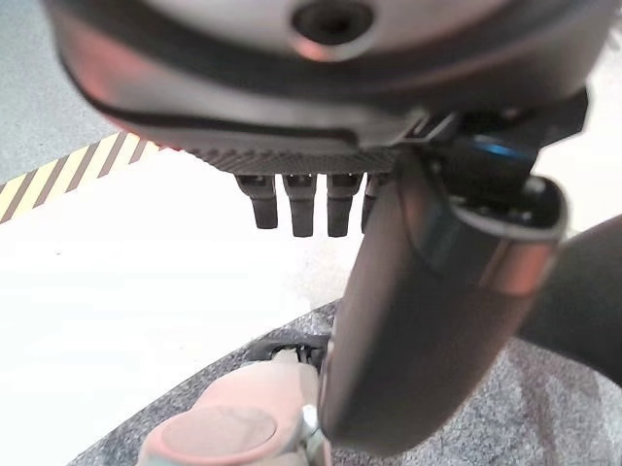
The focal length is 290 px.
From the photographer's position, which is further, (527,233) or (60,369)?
(60,369)

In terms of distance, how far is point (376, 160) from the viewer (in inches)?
3.12

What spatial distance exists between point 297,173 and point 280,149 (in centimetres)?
2.7

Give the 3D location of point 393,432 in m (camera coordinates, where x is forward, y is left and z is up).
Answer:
(0.071, -0.016, -0.045)

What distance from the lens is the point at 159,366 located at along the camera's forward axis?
18.56 inches

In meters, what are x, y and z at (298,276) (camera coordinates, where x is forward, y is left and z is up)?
(0.526, 0.046, -0.055)

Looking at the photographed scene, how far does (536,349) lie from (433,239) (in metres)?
0.594

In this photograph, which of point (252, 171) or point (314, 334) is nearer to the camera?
point (252, 171)

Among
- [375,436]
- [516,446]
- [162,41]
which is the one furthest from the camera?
[516,446]

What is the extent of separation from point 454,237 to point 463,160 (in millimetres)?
18

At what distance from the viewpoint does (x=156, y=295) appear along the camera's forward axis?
19.70 inches

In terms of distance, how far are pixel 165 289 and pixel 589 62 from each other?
1.848 feet

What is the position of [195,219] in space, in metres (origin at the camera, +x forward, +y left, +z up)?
(0.539, 0.235, 0.046)

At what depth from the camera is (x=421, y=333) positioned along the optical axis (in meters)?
0.054

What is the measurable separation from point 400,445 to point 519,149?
0.234ft

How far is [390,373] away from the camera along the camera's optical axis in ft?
0.202

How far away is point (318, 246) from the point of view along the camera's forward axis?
1.782 ft

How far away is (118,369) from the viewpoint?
0.465 m

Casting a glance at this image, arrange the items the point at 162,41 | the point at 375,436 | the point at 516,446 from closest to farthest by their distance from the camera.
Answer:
the point at 162,41 → the point at 375,436 → the point at 516,446

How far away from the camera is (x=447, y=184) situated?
0.186ft

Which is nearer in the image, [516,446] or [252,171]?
[252,171]

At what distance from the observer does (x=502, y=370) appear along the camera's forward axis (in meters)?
0.484

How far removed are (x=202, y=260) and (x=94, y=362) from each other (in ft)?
0.725
